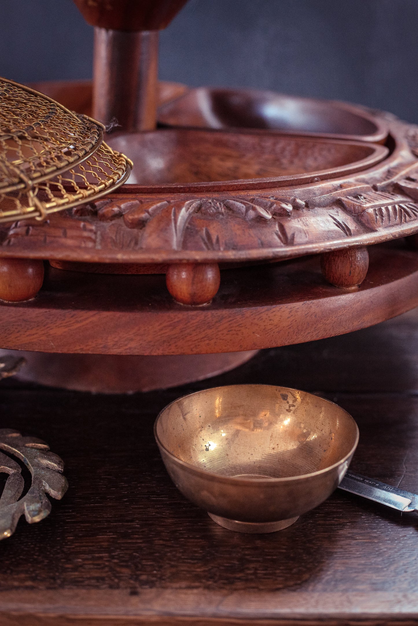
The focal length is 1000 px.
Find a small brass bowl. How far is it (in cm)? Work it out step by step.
Location: (255, 452)
Endpoints: (160, 449), (351, 456)
Apparent span = sqrt((351 - 160)^2 + (456 - 449)^2) = 191 px
True span: about 10.2 cm
Distance from the camera = focal length * true span / apparent span = 1000 * 10.2 / 191 = 53.4 cm
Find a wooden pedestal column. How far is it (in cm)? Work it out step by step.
Location: (125, 79)
Endpoints: (124, 31), (126, 131)
Apparent span = sqrt((126 - 124)^2 + (131 - 31)^2) = 100 px
True span: about 7.1 cm
Distance from the camera = focal length * true span / apparent span = 1000 * 7.1 / 100 = 71.0 cm
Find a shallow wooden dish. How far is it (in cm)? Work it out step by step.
Location: (235, 160)
Endpoints: (111, 147), (388, 153)
Apparent span = sqrt((388 - 111)^2 + (153 - 147)^2) = 277 px
True span: about 19.5 cm
Distance from the camera = focal length * true span / apparent span = 1000 * 19.5 / 277 = 70.4 cm
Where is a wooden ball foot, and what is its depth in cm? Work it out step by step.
Location: (193, 282)
Endpoints: (167, 283), (220, 281)
Apparent span = sqrt((220 - 167)^2 + (283 - 281)^2) = 53 px
True span: about 2.7 cm
Distance from the camera = focal length * true span / apparent span = 1000 * 2.7 / 53 = 50.9 cm
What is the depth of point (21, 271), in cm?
49.9
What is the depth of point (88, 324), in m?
0.507
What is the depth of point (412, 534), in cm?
49.9
